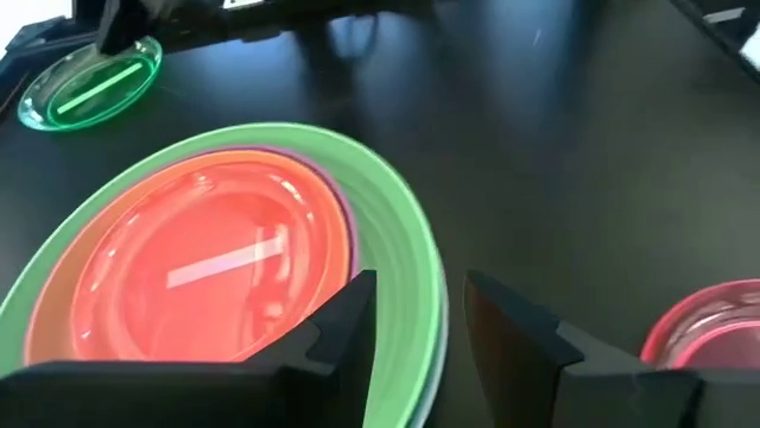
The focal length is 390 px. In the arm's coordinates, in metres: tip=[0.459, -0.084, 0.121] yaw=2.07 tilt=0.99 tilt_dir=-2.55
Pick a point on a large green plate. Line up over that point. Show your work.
Large green plate: pixel (399, 238)
Going straight down, the gripper lands at: (435, 379)
Offset right in the image: about -0.014 m
Offset up in the image: about 0.074 m
Image right, in the arm's axes = (cos(yaw), sin(yaw)) = (cos(2.07), sin(2.07)) = (-0.479, 0.878)
Image up, in the arm's axes = (-sin(yaw), cos(yaw)) = (-0.878, -0.479)
Move = offset right * image right + offset up * image up = -0.014 * (-0.479, 0.878) + 0.074 * (-0.878, -0.479) = (-0.058, -0.048) m
Goal = tip + move = (0.459, -0.084) + (-0.058, -0.048) = (0.401, -0.132) m
Length of the move = sqrt((-0.058)^2 + (-0.048)^2) = 0.075 m
Already lined up (within 0.02 m)? 0.075 >= 0.02, so no
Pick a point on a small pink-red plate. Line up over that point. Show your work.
Small pink-red plate: pixel (179, 285)
Going straight down, the gripper lands at: (435, 379)
Offset right in the image: about -0.155 m
Offset up in the image: about 0.059 m
Image right, in the arm's axes = (cos(yaw), sin(yaw)) = (cos(2.07), sin(2.07)) = (-0.479, 0.878)
Image up, in the arm's axes = (-sin(yaw), cos(yaw)) = (-0.878, -0.479)
Move = offset right * image right + offset up * image up = -0.155 * (-0.479, 0.878) + 0.059 * (-0.878, -0.479) = (0.022, -0.164) m
Goal = tip + move = (0.459, -0.084) + (0.022, -0.164) = (0.481, -0.248) m
Length of the move = sqrt(0.022^2 + (-0.164)^2) = 0.165 m
Already lined up (within 0.02 m)? 0.165 >= 0.02, so no
